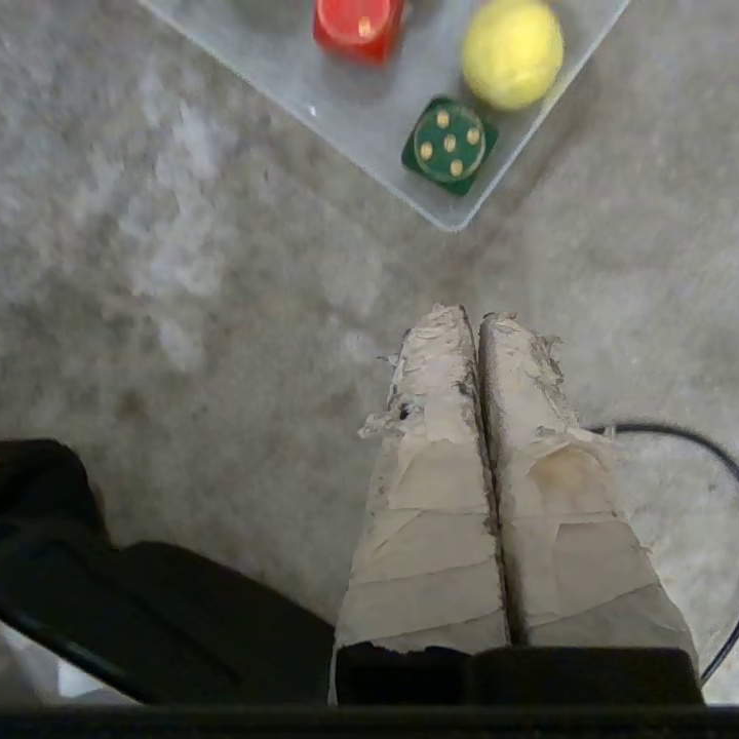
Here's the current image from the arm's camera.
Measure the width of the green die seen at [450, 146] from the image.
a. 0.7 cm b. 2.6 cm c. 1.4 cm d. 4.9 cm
d
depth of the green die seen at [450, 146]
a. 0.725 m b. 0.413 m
b
